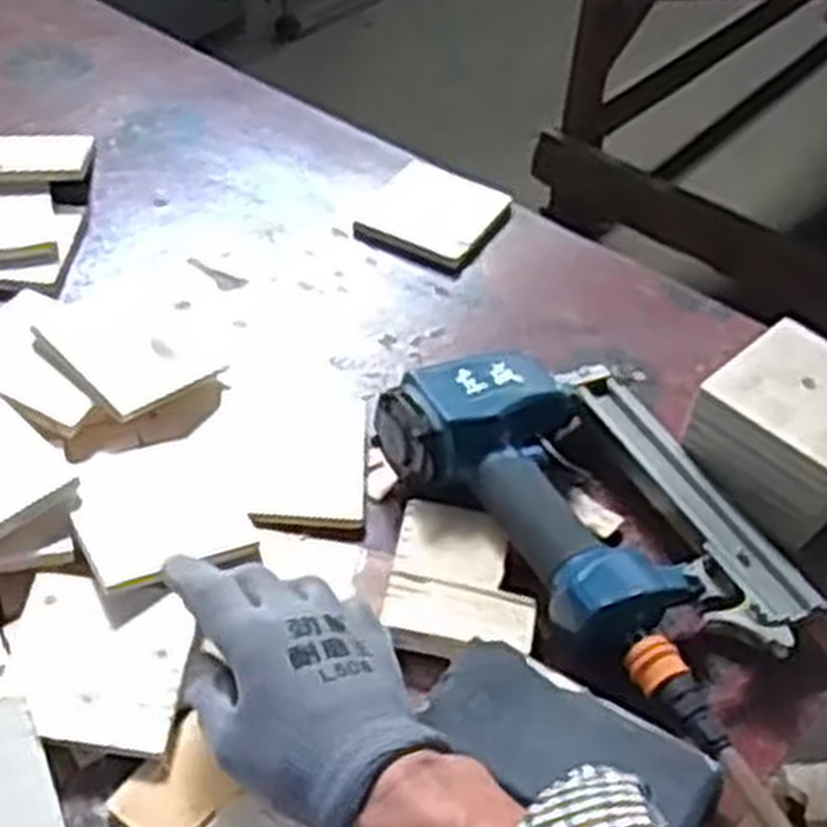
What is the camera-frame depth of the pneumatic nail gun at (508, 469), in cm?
68.3
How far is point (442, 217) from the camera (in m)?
0.911
